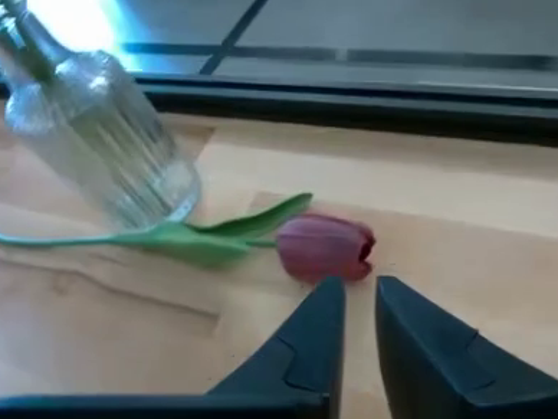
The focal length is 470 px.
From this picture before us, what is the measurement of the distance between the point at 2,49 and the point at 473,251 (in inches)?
8.56

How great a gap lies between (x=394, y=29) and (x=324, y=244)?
1.626m

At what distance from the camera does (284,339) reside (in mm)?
72

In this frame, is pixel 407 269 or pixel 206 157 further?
pixel 206 157

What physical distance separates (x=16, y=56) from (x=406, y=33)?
1.601 metres

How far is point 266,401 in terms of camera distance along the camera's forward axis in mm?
34

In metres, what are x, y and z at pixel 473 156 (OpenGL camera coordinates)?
(0.102, 0.028, -0.235)

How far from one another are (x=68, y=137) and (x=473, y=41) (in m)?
1.541

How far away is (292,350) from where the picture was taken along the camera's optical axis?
68mm

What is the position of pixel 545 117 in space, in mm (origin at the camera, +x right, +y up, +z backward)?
(130, 45, -215)

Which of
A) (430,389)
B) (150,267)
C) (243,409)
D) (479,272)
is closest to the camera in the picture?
(243,409)

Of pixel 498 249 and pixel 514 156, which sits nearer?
pixel 498 249

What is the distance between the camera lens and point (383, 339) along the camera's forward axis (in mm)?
90

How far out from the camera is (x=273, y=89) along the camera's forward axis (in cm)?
29.6

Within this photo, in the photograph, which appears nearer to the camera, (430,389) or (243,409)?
(243,409)

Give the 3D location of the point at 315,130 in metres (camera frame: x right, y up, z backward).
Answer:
(0.023, 0.048, -0.284)

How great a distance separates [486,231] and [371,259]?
0.055 metres

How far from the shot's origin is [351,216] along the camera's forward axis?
0.780 feet

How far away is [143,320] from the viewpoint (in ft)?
0.797

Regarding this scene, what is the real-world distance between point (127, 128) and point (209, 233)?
0.065m

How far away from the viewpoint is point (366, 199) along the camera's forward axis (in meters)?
0.242

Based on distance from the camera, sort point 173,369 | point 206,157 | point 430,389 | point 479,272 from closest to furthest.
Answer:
point 430,389 → point 479,272 → point 173,369 → point 206,157

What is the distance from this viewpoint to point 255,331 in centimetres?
21.8
